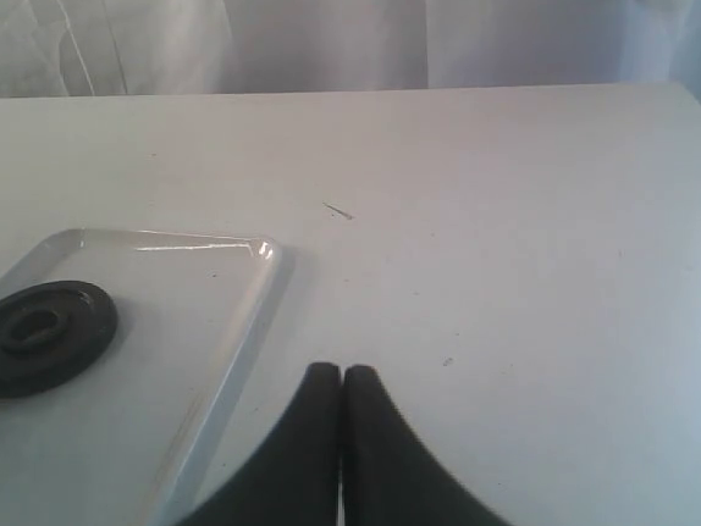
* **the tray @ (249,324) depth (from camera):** 40 cm
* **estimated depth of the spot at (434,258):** 44 cm
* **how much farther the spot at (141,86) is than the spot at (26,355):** 44 cm
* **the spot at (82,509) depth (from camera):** 30 cm
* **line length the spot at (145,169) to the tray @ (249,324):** 28 cm
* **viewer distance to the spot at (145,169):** 60 cm
